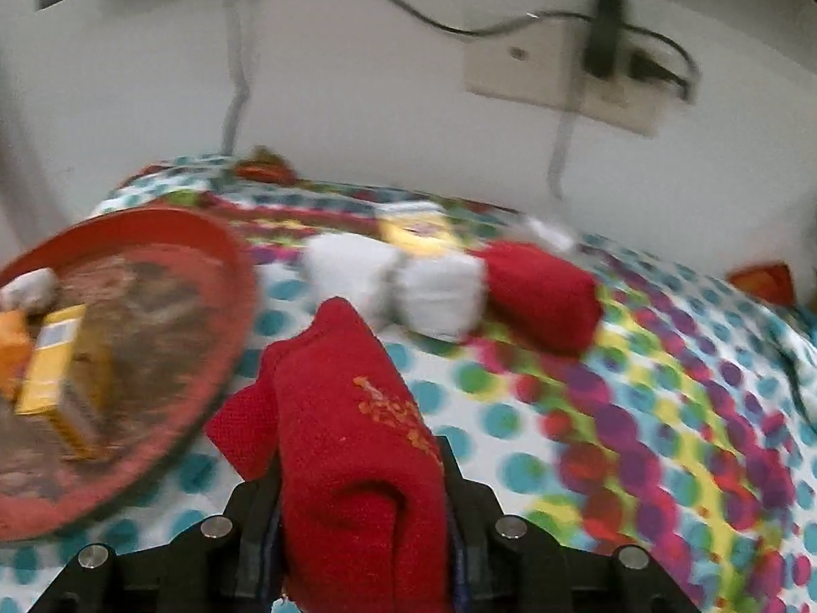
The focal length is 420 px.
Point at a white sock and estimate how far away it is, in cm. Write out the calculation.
Pixel: (399, 280)
Edges: (439, 255), (439, 340)
Apparent size = 340 − 255 = 85 px
True size ≈ 5.2 cm
Distance from the camera = focal length × true size ÷ apparent size = 420 × 5.2 ÷ 85 = 25.7 cm
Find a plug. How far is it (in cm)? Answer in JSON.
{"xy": [603, 42], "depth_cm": 20.7}
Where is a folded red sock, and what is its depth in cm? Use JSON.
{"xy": [357, 458], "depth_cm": 8.2}
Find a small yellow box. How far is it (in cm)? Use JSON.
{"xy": [416, 225], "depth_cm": 31.4}
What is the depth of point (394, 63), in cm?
33.3
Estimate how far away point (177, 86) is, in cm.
43.8
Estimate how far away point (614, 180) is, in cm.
31.6
